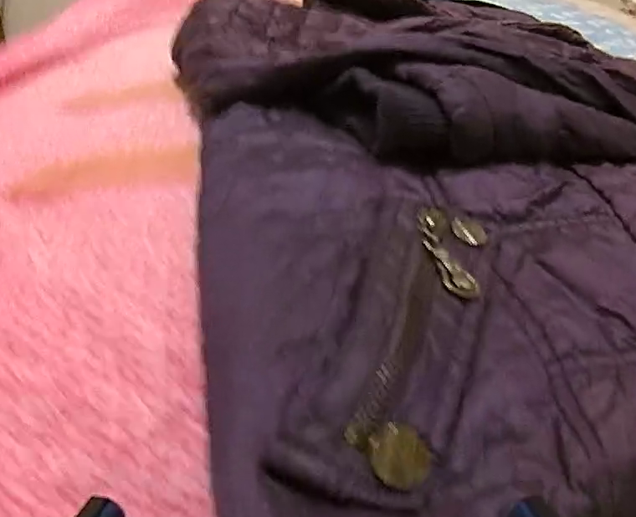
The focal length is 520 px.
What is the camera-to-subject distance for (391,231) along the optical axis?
192 millimetres

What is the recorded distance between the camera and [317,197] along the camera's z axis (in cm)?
20.6

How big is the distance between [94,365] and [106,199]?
0.101 m

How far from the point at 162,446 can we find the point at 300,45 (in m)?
0.233

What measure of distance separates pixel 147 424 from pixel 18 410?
0.052 m

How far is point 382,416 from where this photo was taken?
13.1 cm

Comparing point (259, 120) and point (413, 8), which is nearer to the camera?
point (259, 120)

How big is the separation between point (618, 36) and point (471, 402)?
91.9 centimetres

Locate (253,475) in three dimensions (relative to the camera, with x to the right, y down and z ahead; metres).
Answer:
(-0.016, 0.053, 0.116)

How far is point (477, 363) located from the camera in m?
0.151

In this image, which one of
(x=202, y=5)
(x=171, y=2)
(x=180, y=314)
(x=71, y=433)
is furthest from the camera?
(x=171, y=2)

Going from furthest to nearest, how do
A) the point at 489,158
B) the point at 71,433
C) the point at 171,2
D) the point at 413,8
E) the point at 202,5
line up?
the point at 171,2, the point at 413,8, the point at 202,5, the point at 489,158, the point at 71,433

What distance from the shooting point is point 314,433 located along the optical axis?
124mm

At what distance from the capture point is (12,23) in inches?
72.30

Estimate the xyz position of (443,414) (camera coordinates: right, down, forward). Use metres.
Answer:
(0.036, 0.043, 0.135)

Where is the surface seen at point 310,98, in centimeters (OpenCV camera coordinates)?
(-0.4, -9.0, 27.4)

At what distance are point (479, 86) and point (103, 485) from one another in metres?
0.249

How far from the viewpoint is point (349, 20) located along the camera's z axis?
0.350 m

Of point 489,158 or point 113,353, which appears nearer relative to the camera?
point 113,353

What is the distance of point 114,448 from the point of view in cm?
15.1

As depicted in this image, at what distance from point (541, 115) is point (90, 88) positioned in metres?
0.309

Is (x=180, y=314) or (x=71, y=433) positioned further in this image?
(x=180, y=314)

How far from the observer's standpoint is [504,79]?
0.851 feet
